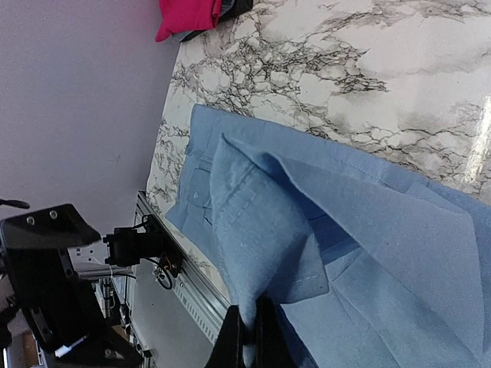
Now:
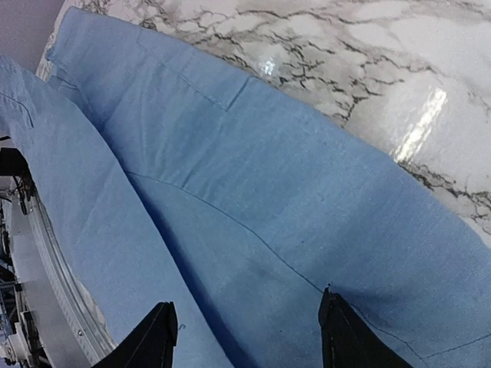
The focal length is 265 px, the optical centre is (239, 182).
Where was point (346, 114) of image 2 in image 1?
[478, 192]
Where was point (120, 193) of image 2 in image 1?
[342, 262]
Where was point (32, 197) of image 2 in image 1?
[181, 273]
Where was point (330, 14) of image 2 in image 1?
[459, 131]
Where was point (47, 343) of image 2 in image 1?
out of view
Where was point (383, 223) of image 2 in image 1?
out of view
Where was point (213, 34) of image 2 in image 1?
[387, 146]
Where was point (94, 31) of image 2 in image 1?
[253, 134]
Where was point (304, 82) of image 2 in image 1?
[454, 176]
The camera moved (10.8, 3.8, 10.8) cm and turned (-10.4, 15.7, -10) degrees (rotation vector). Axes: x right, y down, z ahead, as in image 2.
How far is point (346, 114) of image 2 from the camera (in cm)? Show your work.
Match in image 1: (478, 192)
Lens distortion: too large to triangulate
Estimated depth ≈ 11.5 cm
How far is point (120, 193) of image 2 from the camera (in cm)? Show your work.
Match in image 1: (342, 262)
Lens distortion: too large to triangulate
Estimated depth ≈ 18.1 cm
